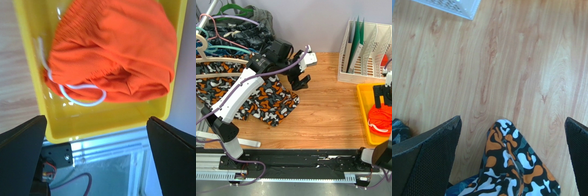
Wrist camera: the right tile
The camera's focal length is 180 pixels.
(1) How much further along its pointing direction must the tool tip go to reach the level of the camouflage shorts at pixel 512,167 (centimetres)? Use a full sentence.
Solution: Looking down the gripper's axis, the fingertips are behind the camouflage shorts at pixel 512,167 by 2.6 cm.
